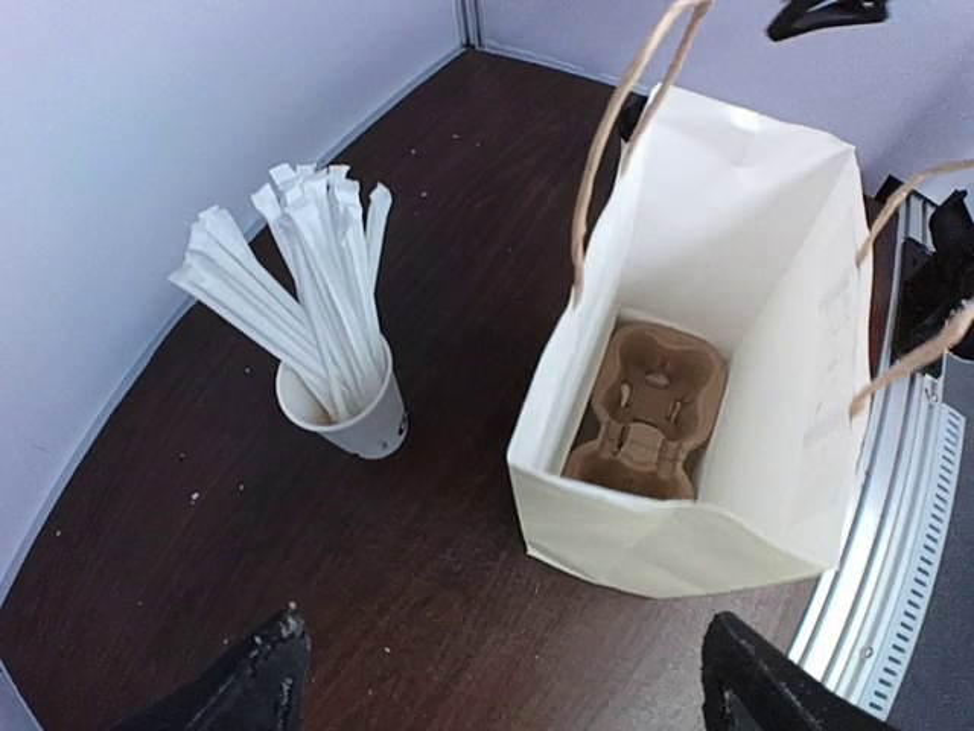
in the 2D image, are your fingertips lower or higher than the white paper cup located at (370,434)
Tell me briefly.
In the 2D image, the fingertips appear lower than the white paper cup located at (370,434).

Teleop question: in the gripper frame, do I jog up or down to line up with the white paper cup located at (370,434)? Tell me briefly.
You'd move down.

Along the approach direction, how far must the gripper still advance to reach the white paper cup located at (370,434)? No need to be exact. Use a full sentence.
The forward distance from the fingertips along the approach axis to the white paper cup located at (370,434) is 25 cm.

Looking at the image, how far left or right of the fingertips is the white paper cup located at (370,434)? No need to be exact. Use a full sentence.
Laterally, the white paper cup located at (370,434) lies away from the gripper tips by 10 cm left.

